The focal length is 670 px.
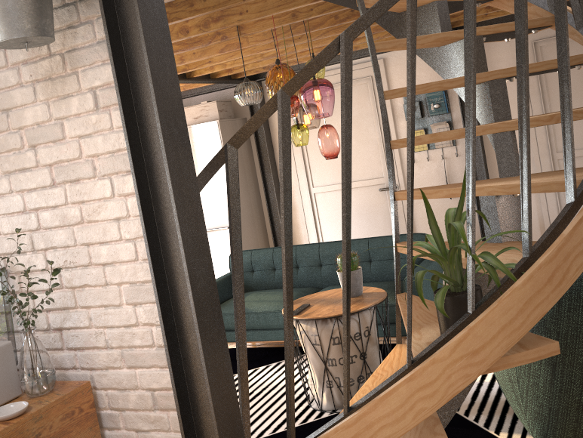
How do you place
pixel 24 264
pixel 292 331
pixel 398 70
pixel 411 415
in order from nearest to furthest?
pixel 411 415
pixel 292 331
pixel 24 264
pixel 398 70

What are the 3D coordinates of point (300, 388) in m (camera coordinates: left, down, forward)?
(-0.06, 1.14, 4.59)

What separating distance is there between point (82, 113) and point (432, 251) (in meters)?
1.25

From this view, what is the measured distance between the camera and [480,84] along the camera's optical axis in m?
3.06

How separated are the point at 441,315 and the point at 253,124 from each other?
0.88 m

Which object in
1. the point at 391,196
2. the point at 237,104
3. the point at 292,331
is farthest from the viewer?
the point at 237,104

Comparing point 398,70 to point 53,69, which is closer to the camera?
point 53,69

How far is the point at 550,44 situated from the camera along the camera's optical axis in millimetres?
5808

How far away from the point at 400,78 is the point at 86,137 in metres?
4.76

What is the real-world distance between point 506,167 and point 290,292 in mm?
1162

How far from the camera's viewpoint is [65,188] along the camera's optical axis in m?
2.26

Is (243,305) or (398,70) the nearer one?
(243,305)

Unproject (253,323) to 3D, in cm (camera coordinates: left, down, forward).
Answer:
(30, 81, 525)

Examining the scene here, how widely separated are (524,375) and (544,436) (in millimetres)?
312

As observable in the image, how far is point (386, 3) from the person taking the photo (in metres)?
1.96

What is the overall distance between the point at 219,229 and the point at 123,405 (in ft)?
15.5

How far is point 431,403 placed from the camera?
2.03 meters

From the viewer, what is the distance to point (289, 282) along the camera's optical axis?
2.15 metres

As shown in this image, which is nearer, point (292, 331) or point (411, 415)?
point (411, 415)

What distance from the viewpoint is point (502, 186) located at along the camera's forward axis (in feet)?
8.31

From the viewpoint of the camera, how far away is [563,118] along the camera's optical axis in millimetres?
2178

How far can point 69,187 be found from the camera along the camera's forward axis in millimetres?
2255

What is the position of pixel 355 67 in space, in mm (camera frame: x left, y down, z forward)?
(-644, -1518, 6618)
